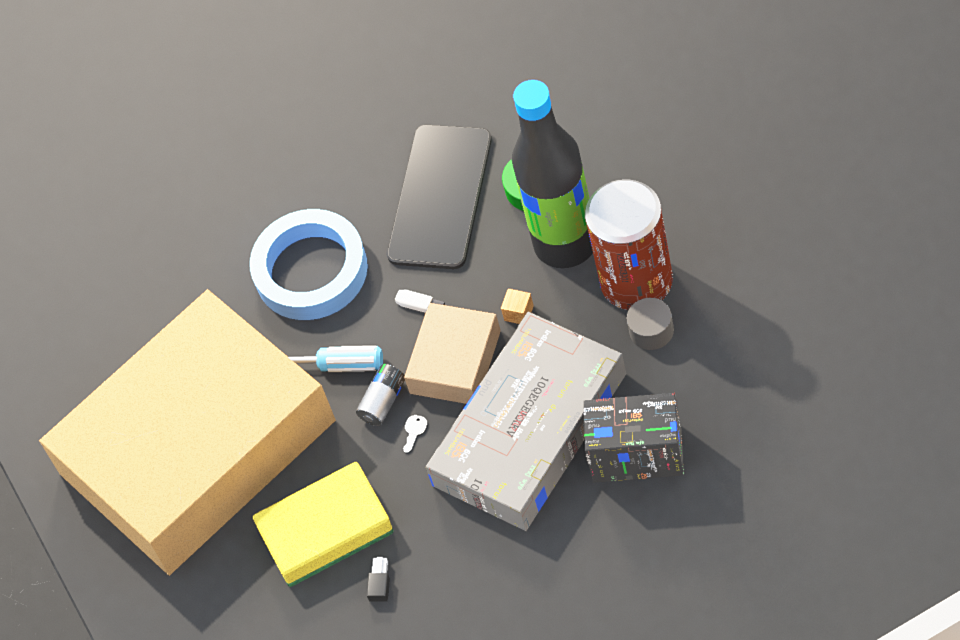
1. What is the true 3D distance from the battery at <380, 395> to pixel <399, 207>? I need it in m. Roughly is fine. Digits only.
0.2
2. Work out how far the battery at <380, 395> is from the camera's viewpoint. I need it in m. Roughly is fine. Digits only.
2.4
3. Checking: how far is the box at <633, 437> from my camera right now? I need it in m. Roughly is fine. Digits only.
2.3
